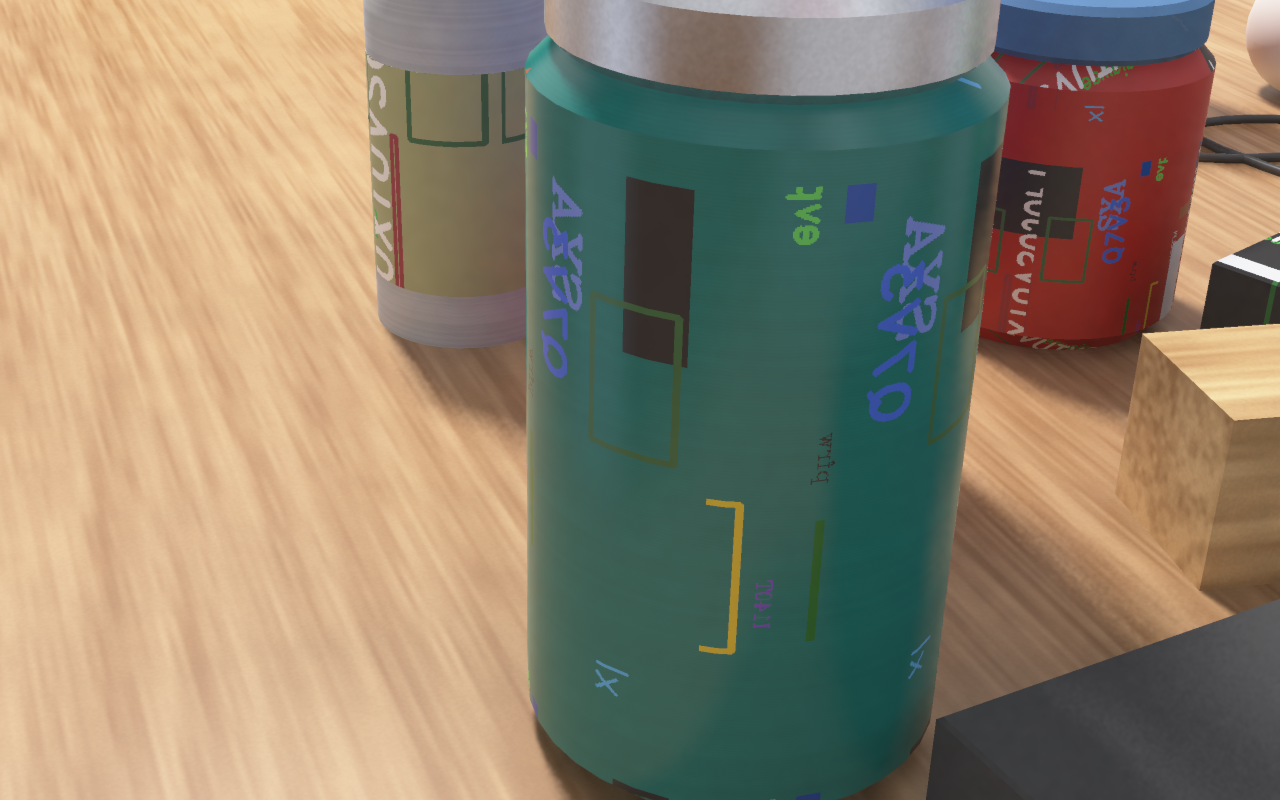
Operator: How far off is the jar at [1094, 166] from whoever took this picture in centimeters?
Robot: 45.2 centimetres
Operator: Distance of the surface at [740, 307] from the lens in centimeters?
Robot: 26.0 centimetres
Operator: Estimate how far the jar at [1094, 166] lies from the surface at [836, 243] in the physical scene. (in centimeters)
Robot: 21.8 centimetres
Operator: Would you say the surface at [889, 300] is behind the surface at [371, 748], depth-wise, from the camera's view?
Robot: no
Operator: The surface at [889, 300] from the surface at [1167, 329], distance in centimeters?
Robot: 25.7 centimetres
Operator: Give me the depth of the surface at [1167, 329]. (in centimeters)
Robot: 49.6 centimetres
